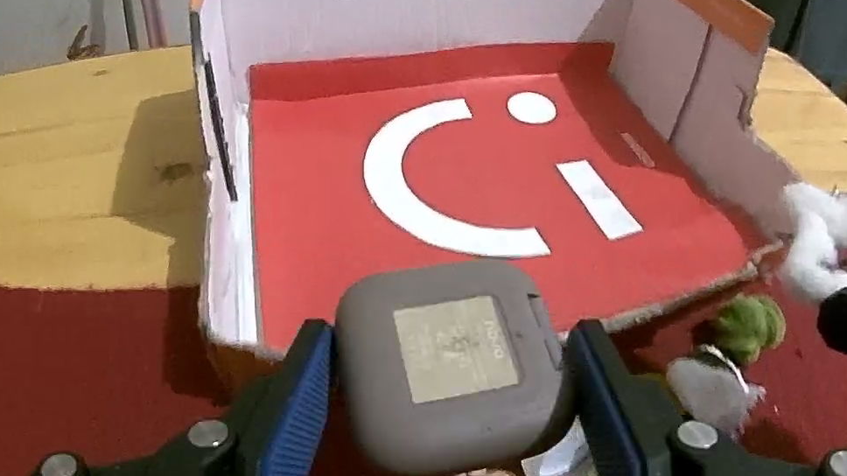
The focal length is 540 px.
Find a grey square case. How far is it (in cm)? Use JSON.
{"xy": [456, 381], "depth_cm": 10.3}
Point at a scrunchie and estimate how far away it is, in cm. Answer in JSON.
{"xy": [845, 246], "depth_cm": 14.1}
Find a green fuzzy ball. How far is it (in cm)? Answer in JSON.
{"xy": [749, 325], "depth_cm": 20.9}
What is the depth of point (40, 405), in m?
0.16
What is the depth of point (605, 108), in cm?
35.7
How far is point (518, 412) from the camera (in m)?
0.10
